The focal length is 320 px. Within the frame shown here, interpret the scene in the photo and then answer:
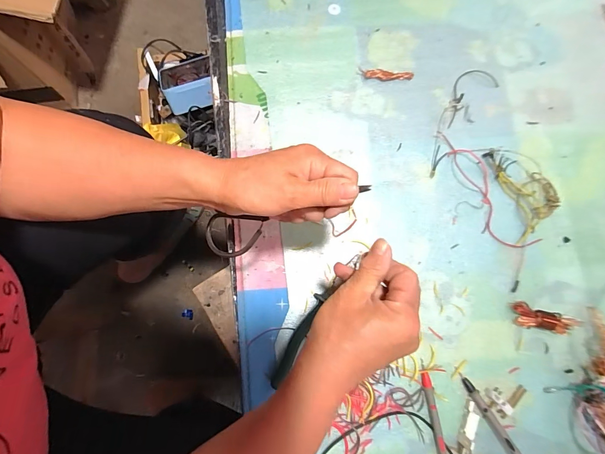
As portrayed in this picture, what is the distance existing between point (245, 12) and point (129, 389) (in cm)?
74.0

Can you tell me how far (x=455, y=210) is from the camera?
467mm

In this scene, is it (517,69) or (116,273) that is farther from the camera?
(116,273)

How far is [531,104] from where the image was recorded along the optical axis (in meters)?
0.497

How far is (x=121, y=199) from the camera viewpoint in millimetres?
276

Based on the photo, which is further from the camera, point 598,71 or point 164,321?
point 164,321

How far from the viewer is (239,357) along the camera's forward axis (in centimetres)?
43.6

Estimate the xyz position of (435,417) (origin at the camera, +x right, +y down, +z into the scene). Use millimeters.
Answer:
(170, 243, 413)

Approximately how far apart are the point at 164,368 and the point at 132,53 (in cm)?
76.6

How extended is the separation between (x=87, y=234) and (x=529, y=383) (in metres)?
0.575

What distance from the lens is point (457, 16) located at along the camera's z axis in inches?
20.84

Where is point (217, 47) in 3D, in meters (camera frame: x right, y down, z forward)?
(-0.138, -0.291, 0.526)

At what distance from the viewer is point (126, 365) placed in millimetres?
682

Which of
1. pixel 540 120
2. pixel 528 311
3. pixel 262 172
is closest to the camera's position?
pixel 262 172

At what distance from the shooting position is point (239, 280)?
44.6 centimetres

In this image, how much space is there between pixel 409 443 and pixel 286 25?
632 millimetres

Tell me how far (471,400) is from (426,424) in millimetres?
65

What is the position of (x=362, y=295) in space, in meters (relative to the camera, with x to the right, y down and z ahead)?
(0.047, 0.053, 0.249)

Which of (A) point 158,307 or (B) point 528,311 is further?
(A) point 158,307

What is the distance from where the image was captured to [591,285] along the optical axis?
0.448 metres

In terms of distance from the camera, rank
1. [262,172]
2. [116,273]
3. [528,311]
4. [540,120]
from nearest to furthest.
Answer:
[262,172], [528,311], [540,120], [116,273]

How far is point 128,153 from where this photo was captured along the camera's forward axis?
0.264m

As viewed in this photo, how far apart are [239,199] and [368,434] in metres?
0.351
